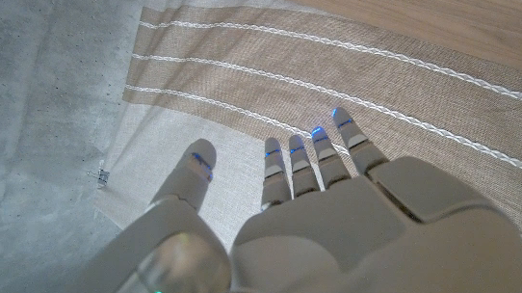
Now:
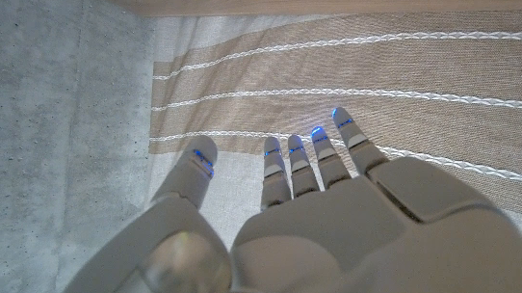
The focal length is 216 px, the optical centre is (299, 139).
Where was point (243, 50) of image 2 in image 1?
[238, 22]
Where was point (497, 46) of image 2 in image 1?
[461, 86]
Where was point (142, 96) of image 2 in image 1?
[123, 39]
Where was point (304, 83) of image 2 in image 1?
[290, 72]
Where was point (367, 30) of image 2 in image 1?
[357, 38]
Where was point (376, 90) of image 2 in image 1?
[353, 96]
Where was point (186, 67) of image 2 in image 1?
[176, 23]
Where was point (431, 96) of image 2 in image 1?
[398, 116]
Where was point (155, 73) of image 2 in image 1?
[142, 19]
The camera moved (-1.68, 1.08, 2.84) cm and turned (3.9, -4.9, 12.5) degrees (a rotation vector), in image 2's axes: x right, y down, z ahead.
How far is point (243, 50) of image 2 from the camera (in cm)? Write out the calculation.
Match in image 1: (238, 22)
Lens distortion: small, but non-square pixels can throw off triangulation
Depth ≈ 61.8 cm
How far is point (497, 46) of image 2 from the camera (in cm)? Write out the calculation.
Match in image 1: (461, 86)
Lens distortion: small, but non-square pixels can throw off triangulation
Depth ≈ 37.2 cm
